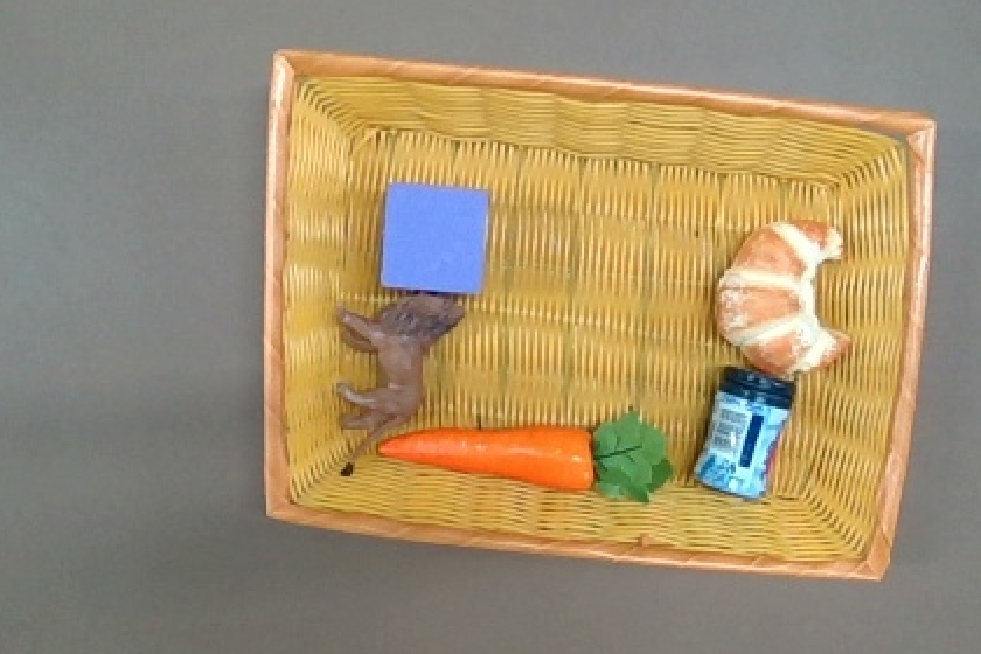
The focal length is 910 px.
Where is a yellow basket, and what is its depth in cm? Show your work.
Pixel: (627, 185)
Endpoints: (268, 287), (919, 349)
Apparent size = √((919 − 268)² + (349 − 287)²) = 654 px
Real size ≈ 39.3 cm
Depth = focal length × real size / apparent size = 910 × 39.3 / 654 = 54.7 cm
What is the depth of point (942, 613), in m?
0.631
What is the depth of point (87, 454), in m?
0.619
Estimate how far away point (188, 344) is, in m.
0.610
